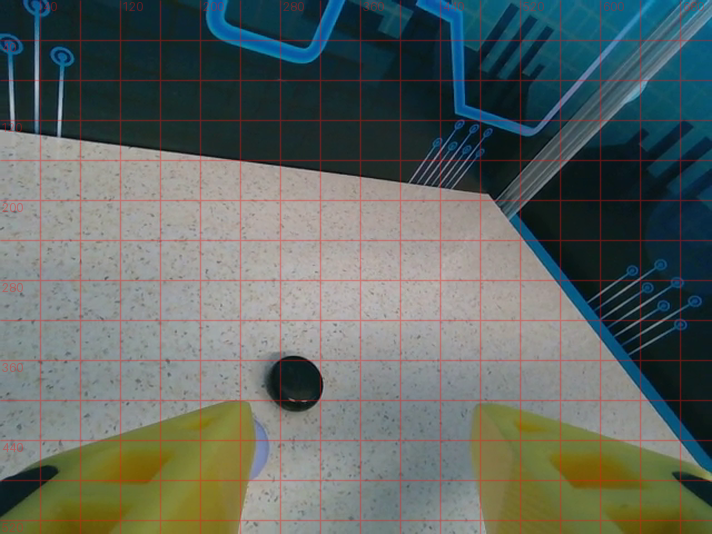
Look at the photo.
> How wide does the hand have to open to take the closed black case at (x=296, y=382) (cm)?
My estimate is 4.8 centimetres.
